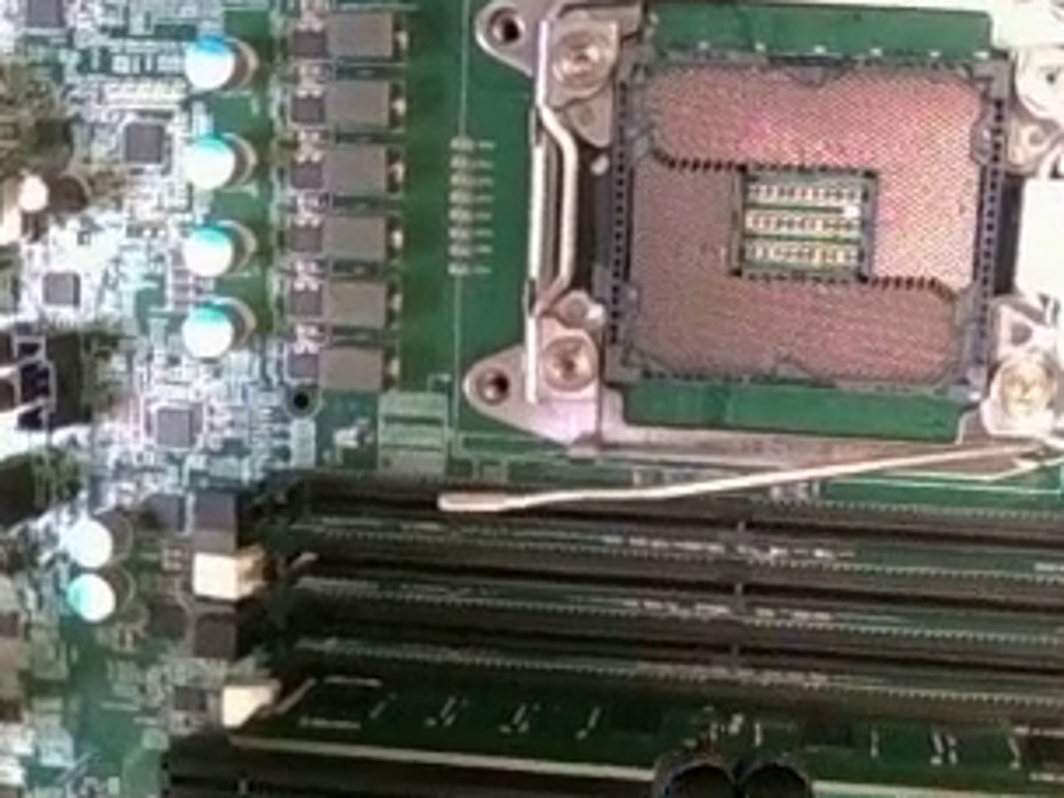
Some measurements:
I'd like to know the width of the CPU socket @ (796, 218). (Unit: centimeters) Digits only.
5.9

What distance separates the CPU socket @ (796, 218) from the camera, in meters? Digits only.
0.212

